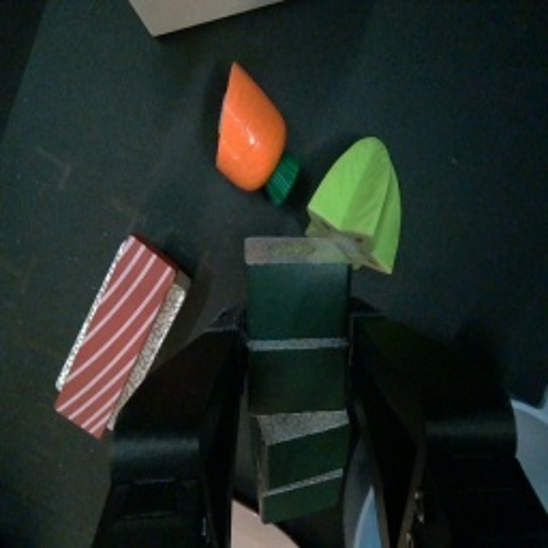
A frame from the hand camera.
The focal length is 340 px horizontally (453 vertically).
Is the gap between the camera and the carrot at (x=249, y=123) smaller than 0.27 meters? yes
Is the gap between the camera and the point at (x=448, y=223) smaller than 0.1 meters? no
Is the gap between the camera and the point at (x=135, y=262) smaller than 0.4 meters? yes
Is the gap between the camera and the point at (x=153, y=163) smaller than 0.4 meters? yes
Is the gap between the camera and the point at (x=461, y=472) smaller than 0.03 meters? no
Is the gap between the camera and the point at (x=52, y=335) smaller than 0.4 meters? yes
